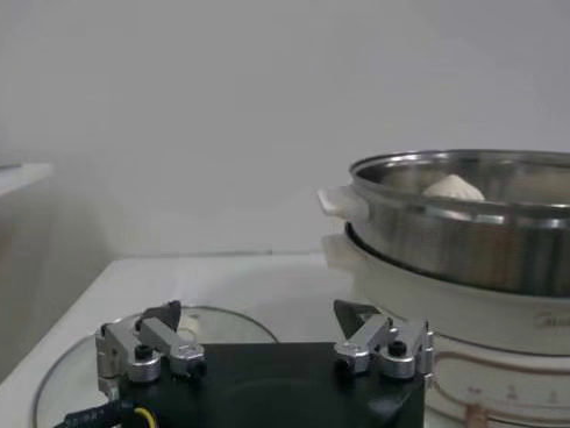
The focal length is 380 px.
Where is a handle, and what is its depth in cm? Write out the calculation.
Location: (344, 205)
Edge pixels: (320, 204), (368, 204)
Span in the image = 368 - 320 = 48 px
Real span ≈ 4.9 cm
Depth = focal length × real span / span in the image = 380 × 4.9 / 48 = 38.8 cm
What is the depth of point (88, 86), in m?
0.693
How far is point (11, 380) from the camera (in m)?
0.451
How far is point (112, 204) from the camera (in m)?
0.759
